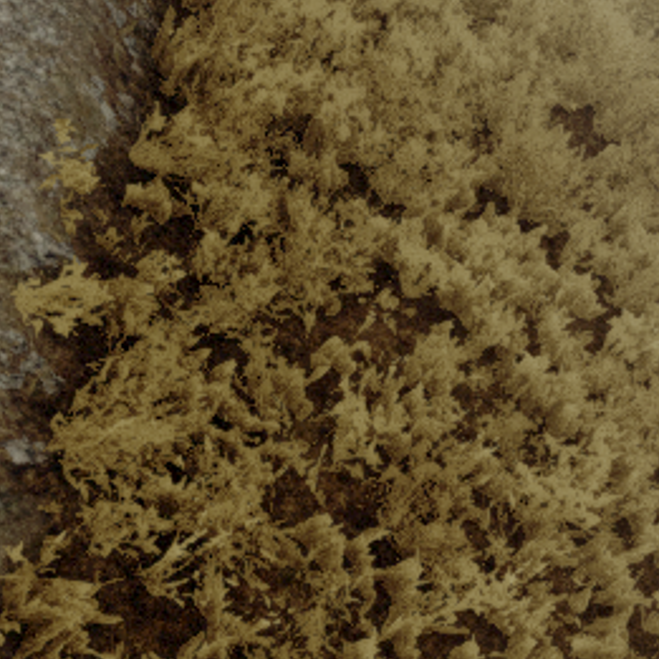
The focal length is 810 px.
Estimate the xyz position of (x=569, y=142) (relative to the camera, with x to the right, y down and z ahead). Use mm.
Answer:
(2088, -1569, 6875)

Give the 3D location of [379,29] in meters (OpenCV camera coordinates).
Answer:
(0.47, -2.31, 6.69)

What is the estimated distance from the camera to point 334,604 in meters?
4.13

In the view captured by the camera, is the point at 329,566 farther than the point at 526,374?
No

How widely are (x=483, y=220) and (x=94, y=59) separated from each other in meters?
2.46

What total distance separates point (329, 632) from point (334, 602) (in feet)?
0.52

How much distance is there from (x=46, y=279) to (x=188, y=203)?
98cm

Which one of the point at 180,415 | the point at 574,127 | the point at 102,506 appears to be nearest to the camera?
the point at 102,506

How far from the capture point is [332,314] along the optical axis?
500 cm

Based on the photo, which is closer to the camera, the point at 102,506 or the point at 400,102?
the point at 102,506

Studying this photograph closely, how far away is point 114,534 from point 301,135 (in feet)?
10.2

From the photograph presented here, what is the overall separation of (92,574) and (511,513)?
2.38 m

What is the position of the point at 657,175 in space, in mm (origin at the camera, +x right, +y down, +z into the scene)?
(2600, -1194, 6168)

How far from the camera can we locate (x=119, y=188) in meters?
4.86

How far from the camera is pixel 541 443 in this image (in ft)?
15.6

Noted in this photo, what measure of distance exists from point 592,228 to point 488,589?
2.94 metres

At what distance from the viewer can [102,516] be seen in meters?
3.74

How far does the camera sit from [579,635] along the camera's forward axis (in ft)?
14.2

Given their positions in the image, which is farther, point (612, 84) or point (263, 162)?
point (612, 84)

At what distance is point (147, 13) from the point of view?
18.1ft

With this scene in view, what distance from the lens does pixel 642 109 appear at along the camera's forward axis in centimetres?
669

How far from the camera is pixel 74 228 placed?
4.38 meters

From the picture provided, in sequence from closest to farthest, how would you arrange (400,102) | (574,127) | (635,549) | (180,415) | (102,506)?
(102,506) < (180,415) < (635,549) < (400,102) < (574,127)
